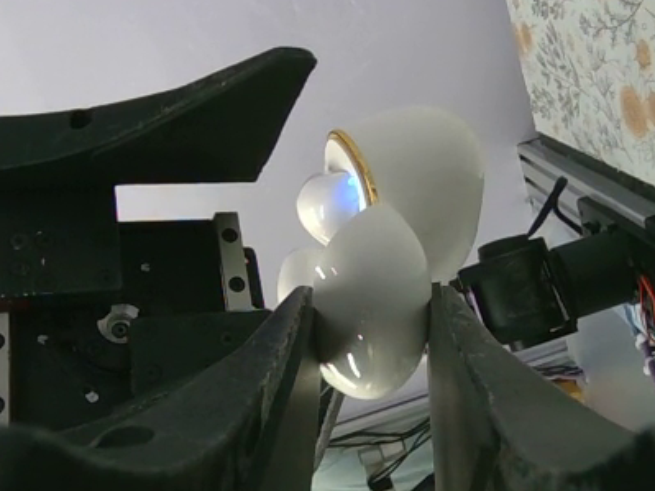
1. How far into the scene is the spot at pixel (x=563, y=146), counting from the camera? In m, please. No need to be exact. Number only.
0.70
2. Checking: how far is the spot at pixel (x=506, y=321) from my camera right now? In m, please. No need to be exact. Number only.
0.54
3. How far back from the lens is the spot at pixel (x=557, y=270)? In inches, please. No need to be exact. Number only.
22
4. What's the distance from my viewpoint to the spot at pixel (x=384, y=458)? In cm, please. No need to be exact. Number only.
98
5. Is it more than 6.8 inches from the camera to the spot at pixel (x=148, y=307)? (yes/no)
yes
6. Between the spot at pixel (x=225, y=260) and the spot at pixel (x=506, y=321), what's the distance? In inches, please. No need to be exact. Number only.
13
